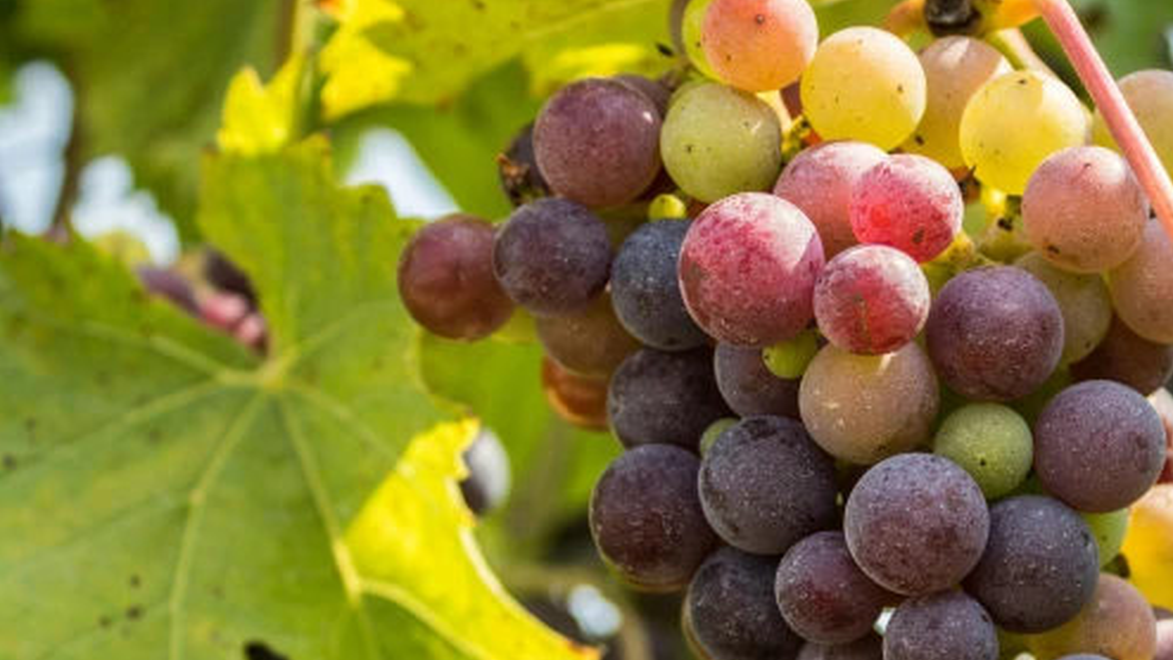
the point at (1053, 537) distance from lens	31.7 centimetres
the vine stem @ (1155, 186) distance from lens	32.4 centimetres
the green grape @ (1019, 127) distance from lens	33.1 centimetres
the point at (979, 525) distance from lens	31.4 centimetres
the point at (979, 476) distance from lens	32.3 centimetres
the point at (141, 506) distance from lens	41.8 centimetres
